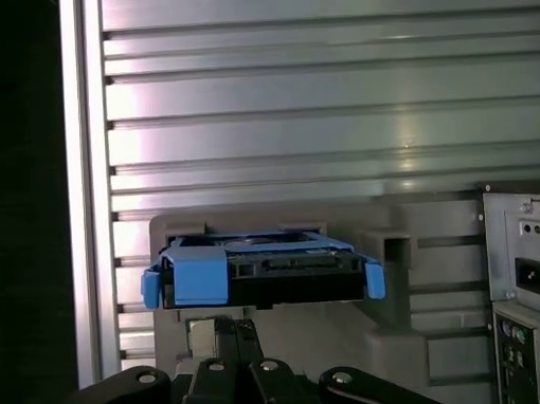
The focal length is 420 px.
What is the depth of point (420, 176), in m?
0.364
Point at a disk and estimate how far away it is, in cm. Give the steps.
Position in the image: (263, 274)
Edges: (142, 274), (383, 266)
Span in pixels = √((383 − 142)² + (274 − 266)²) = 241 px
Actual span ≈ 11.4 cm
Depth = focal length × actual span / span in pixels = 420 × 11.4 / 241 = 19.9 cm
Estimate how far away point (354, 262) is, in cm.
20.9
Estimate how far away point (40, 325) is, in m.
1.151
